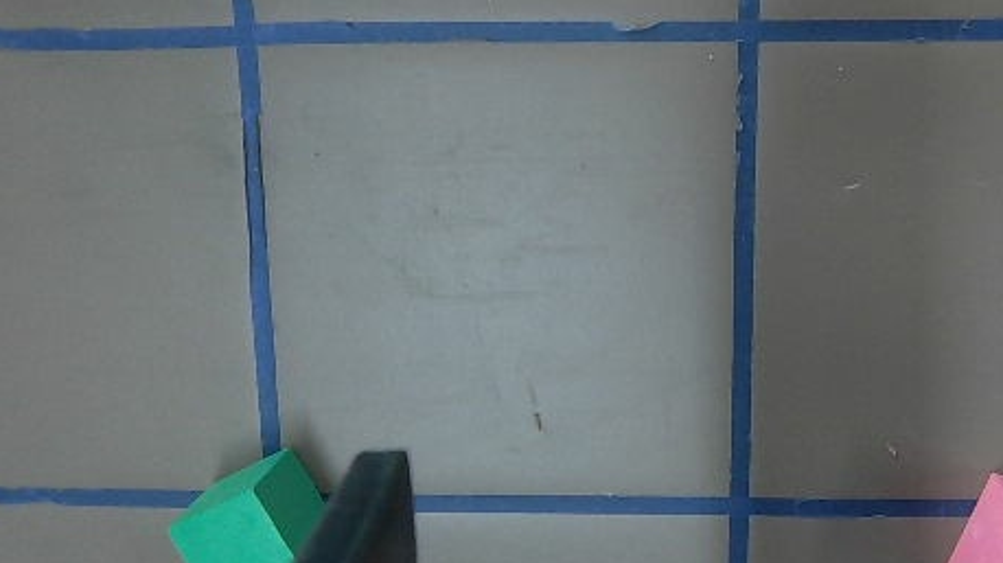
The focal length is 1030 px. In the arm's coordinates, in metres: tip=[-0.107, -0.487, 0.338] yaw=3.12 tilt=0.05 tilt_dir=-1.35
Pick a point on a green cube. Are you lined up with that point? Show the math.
Green cube: pixel (248, 524)
Going straight down, the gripper lands at: (694, 193)
Gap right in the picture ≈ -0.209 m
Gap up in the picture ≈ -0.149 m
Picture right, in the arm's axes = (cos(yaw), sin(yaw)) = (cos(3.12), sin(3.12)) = (-1.000, 0.022)
Picture up, in the arm's axes = (-sin(yaw), cos(yaw)) = (-0.022, -1.000)
Move = gap right × picture right + gap up × picture up = -0.209 × (-1.000, 0.022) + (-0.149) × (-0.022, -1.000) = (0.212, 0.144) m
New position = tip + move = (-0.107, -0.487) + (0.212, 0.144) = (0.105, -0.343) m
Distance to move = √(0.212² + 0.144²) = 0.256 m
Lined up (within 0.02 m)? 0.256 ≥ 0.02, so no
